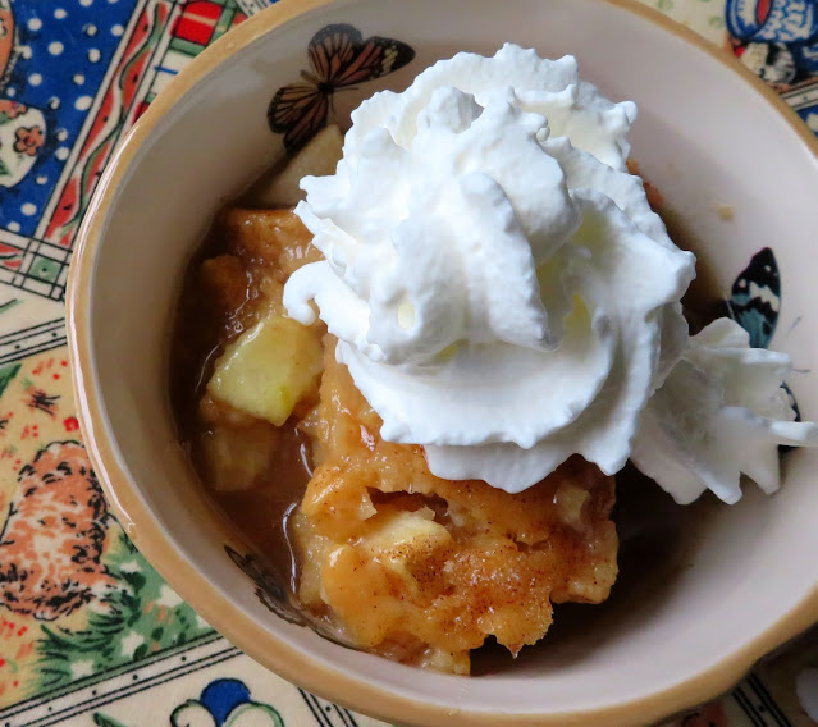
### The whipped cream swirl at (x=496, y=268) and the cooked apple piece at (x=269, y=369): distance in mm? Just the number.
56

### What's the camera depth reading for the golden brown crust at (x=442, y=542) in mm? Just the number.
218

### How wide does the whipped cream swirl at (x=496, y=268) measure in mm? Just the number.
67

